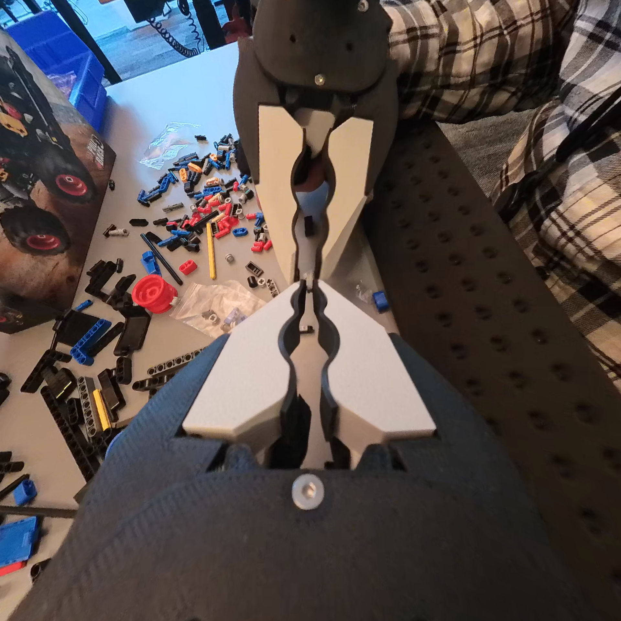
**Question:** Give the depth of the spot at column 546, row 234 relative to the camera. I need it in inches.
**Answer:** 6.5

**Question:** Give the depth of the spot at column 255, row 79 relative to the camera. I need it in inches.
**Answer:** 5.5

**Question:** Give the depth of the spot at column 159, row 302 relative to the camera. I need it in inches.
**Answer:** 9.2

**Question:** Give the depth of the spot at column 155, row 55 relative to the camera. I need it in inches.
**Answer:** 92.8

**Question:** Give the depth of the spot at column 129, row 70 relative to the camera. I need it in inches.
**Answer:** 91.6

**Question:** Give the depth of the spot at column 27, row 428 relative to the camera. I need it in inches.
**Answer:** 8.6

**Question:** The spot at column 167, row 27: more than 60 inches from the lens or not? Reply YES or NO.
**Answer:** YES

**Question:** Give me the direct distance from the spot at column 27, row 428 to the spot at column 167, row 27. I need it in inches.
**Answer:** 140.5

